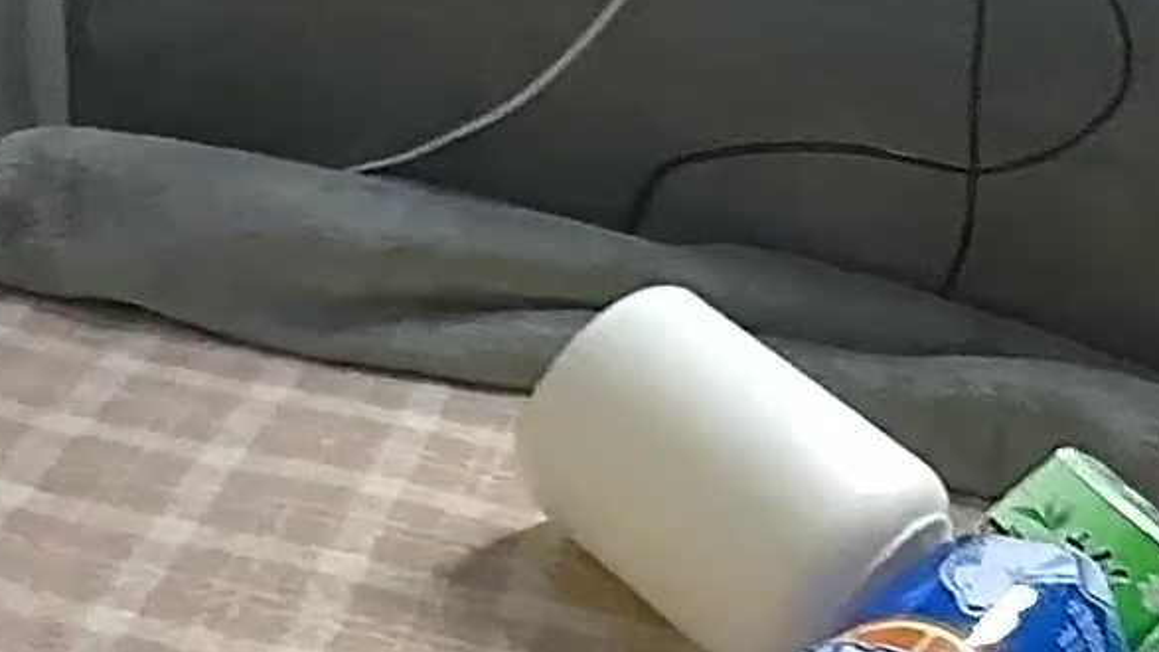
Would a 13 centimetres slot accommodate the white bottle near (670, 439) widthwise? yes
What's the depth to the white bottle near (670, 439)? It's 28.9 centimetres away.
